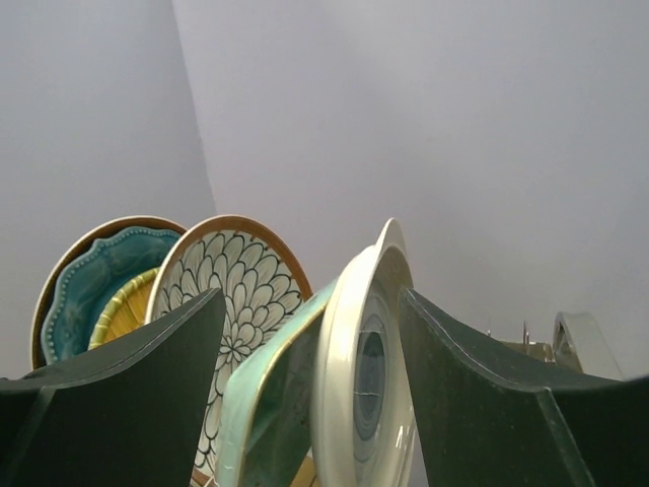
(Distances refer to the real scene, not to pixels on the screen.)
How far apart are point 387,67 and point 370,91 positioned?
1.36 inches

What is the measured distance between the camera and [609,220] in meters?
0.387

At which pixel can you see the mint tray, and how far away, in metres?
(266, 399), 0.182 metres

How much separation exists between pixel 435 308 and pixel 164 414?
0.078 meters

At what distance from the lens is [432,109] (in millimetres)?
452

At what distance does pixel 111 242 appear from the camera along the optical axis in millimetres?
312

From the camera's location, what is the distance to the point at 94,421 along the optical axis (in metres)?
0.068

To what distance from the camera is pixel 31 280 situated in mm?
539

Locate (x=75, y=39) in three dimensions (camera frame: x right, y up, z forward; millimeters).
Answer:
(-345, 287, 538)

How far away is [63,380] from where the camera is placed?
0.067 meters

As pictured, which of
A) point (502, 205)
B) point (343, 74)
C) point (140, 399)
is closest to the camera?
point (140, 399)

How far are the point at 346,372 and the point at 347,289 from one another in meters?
0.050

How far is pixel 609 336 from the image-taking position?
0.418m

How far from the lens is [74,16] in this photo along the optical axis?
1.751 feet

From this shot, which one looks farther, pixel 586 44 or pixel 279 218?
pixel 279 218

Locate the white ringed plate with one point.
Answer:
(357,378)

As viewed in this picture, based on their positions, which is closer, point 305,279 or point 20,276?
point 305,279

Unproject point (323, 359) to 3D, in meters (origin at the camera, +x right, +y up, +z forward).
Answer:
(-0.002, -0.055, 0.198)

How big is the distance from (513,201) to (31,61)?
0.617 metres
